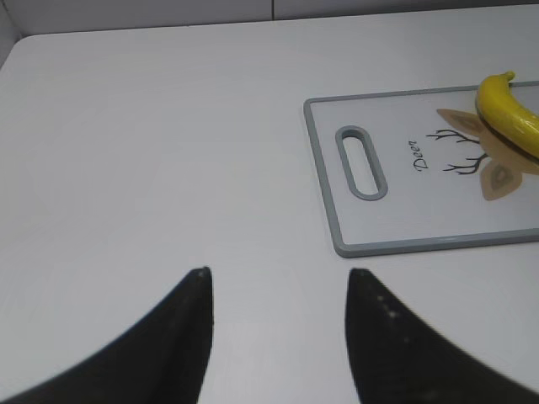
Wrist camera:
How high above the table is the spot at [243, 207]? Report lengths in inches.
Approximately 0.0 in.
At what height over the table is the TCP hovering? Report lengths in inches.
Approximately 8.9 in.
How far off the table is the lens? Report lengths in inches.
Approximately 13.4 in.
